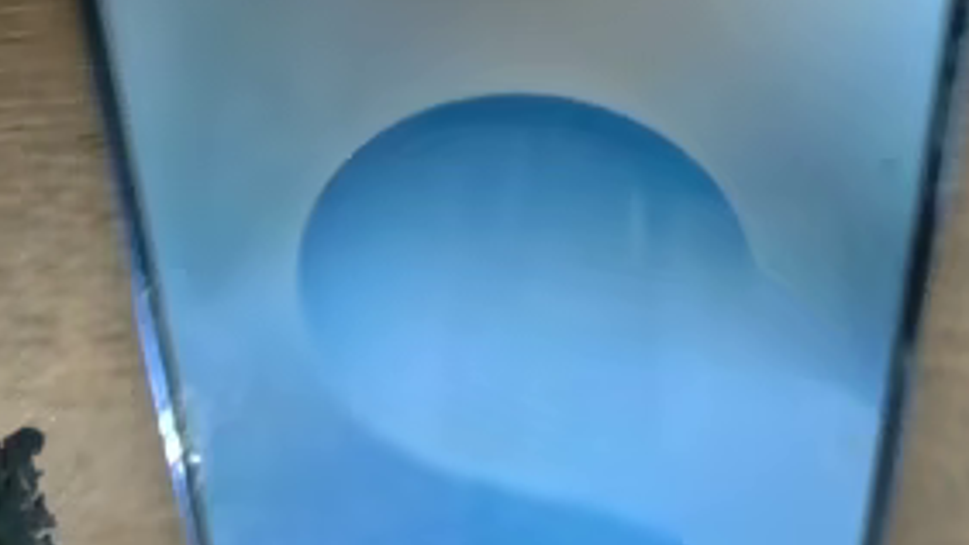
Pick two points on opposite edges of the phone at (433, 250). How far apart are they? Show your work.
Physical span ~ 7.5 cm
Endpoints: (132, 250), (925, 250)
Apparent span = 925 - 132 = 793 px
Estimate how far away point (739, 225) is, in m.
0.101
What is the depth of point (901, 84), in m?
0.096
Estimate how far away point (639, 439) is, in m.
0.111
